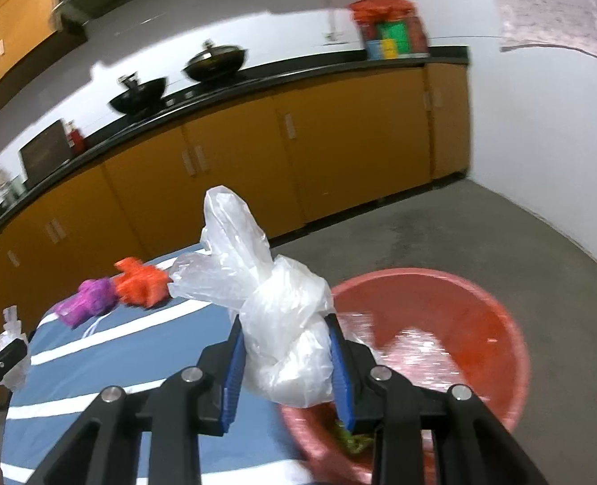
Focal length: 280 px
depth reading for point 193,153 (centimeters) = 100.0
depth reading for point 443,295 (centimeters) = 33.2
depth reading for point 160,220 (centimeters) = 108.6
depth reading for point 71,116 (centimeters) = 109.4
